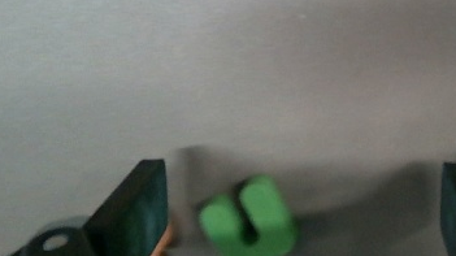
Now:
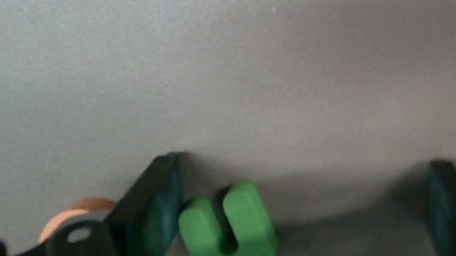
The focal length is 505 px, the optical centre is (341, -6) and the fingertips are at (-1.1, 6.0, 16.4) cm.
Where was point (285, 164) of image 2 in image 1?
[298, 157]
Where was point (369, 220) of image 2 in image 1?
[383, 207]
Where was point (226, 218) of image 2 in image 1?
[244, 210]
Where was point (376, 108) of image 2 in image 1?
[388, 104]
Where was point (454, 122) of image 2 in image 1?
out of view
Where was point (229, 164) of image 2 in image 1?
[243, 158]
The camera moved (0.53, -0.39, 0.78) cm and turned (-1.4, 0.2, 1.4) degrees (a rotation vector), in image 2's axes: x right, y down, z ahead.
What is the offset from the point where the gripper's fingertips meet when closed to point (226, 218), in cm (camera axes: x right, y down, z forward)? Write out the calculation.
Same point in image 1: (244, 210)
Lens distortion: small
Corrected for the turn = (244, 210) rotated by (1.4, -0.2, -1.4) degrees = (248, 198)
Parallax in x = 248 − 226 = 22 px
Pixels from centre = 248 − 341 = -93 px
Depth = (focal length × move right − pixels from centre × move ahead) ÷ parallax = (505 × 0.53 − (-93) × 0.78) ÷ 22 = (267.65 − (-72.54)) ÷ 22 = 340.19 ÷ 22 = 15.5 cm
Right of the camera = (x − centre x) × depth ÷ focal length = (226 − 341) × 15.5 ÷ 505 = -3.5 cm
Down from the camera = (y − centre y) × depth ÷ focal length = (218 − (-6)) × 15.5 ÷ 505 = 6.9 cm
Offset = (right, down, depth) − fingertips = (-3.5, 6.9, 15.5) − (-1.1, 6.0, 16.4) = (-2.4, 0.9, -0.9) cm
Is that point where the fingertips would close? maybe
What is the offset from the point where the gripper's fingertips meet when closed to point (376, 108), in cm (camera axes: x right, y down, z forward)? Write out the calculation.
Same point in image 1: (388, 104)
Lens distortion: small
Corrected for the turn = (388, 104) rotated by (1.4, -0.2, -1.4) degrees = (389, 90)
Parallax in y = 90 − 108 = -18 px
Pixels from centre = 90 − (-6) = 96 px
Depth = (focal length × move down − pixels from centre × move ahead) ÷ parallax = (505 × (-0.39) − 96 × 0.78) ÷ (-18) = (-196.95 − 74.88) ÷ (-18) = -271.83 ÷ (-18) = 15.1 cm
Right of the camera = (x − centre x) × depth ÷ focal length = (376 − 341) × 15.1 ÷ 505 = 1.0 cm
Down from the camera = (y − centre y) × depth ÷ focal length = (108 − (-6)) × 15.1 ÷ 505 = 3.4 cm
Offset = (right, down, depth) − fingertips = (1.0, 3.4, 15.1) − (-1.1, 6.0, 16.4) = (2.1, -2.6, -1.3) cm
Is that point where the fingertips would close? no
